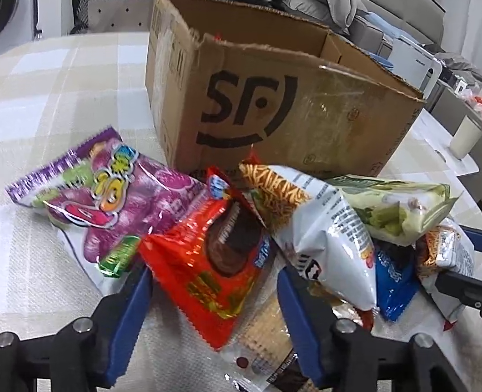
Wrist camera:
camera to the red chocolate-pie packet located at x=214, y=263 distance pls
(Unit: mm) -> 153 mm
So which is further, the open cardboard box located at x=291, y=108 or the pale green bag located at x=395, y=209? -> the open cardboard box
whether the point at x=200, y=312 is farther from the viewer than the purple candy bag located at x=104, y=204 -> no
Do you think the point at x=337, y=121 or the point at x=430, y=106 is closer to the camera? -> the point at x=337, y=121
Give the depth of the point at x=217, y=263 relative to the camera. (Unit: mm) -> 154 mm
